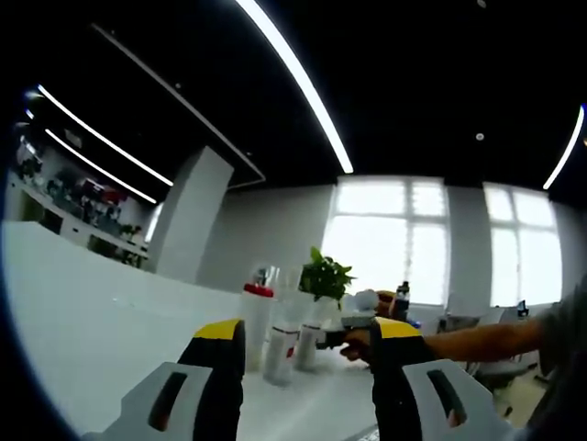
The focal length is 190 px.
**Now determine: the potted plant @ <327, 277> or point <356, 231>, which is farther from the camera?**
Farther: point <356, 231>

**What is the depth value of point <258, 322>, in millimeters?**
Roughly 242 mm.

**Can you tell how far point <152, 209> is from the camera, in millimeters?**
Looks like 3852 mm.

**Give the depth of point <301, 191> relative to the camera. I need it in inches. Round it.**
I'd say 126 in.

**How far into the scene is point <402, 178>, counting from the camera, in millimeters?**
Looks like 2554 mm.

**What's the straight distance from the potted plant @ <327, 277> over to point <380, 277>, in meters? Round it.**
About 1.52 m.

